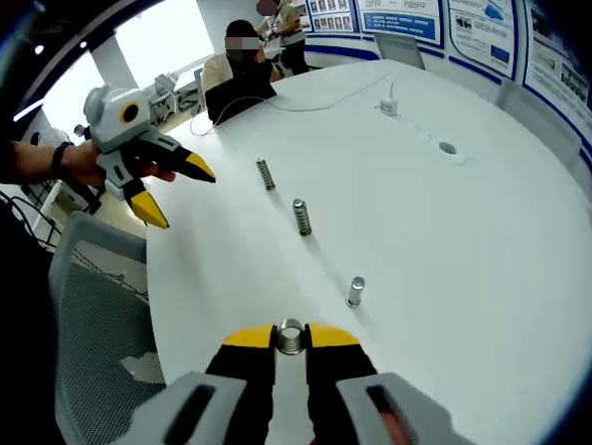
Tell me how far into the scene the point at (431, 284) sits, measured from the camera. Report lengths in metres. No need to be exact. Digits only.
0.20
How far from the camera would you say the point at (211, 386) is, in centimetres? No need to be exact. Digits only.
5
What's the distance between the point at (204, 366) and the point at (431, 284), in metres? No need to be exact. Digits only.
0.28
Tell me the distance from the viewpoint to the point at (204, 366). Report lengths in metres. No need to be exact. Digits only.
0.19
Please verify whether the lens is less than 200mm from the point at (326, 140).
No
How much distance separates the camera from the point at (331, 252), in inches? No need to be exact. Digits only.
10
